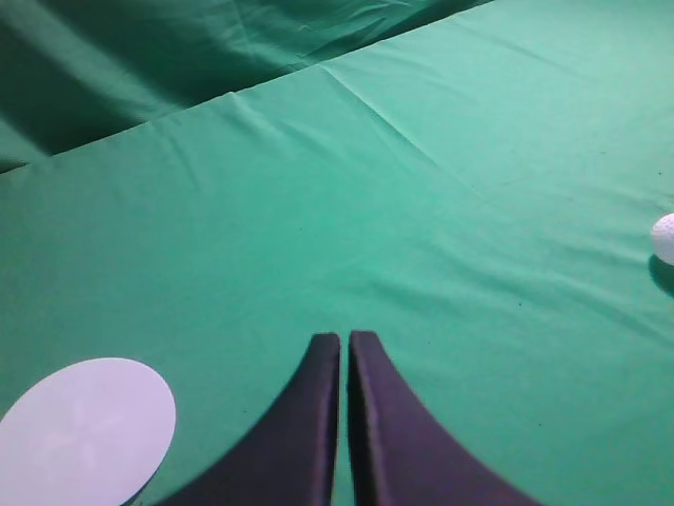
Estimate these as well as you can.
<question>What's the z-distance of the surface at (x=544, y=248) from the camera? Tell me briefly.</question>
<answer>Depth: 43.0 cm.</answer>
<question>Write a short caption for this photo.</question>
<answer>Robot gripper over a green cloth</answer>
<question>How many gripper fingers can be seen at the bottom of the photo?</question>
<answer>Two</answer>
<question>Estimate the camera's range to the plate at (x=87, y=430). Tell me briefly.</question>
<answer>The depth is 35.5 cm.</answer>
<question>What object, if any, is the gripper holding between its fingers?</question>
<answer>Nothing</answer>
